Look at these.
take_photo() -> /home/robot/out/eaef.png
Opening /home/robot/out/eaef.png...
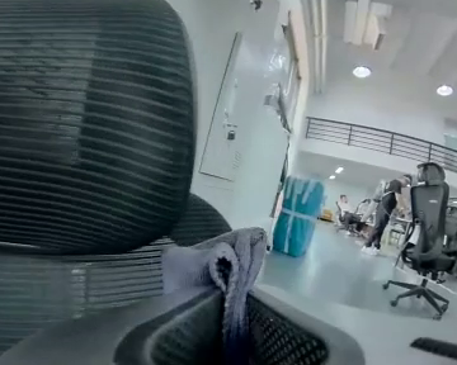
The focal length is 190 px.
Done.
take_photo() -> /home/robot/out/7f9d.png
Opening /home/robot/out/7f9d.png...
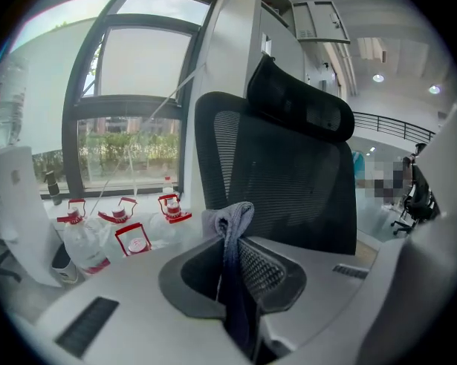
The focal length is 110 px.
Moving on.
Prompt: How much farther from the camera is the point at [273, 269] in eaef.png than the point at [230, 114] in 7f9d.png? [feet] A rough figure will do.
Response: 5ft.

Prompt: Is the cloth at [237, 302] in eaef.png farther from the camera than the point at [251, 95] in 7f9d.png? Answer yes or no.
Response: No.

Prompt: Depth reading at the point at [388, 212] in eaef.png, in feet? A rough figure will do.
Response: 9ft.

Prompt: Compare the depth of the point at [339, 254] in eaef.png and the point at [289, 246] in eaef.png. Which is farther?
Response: The point at [339, 254] in eaef.png.

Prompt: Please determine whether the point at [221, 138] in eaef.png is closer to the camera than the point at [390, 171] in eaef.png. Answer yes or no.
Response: Yes.

